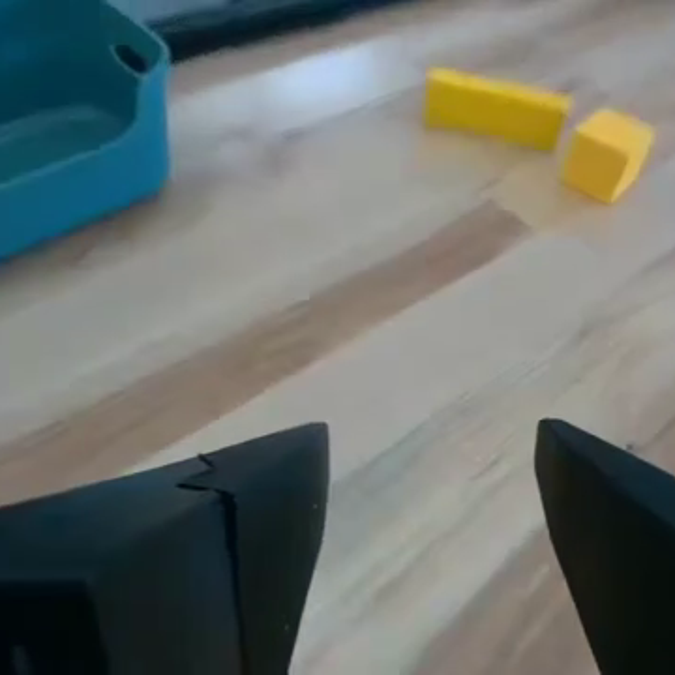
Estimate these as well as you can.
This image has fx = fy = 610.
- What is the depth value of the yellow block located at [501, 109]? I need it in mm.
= 318
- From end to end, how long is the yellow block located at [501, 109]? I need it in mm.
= 73
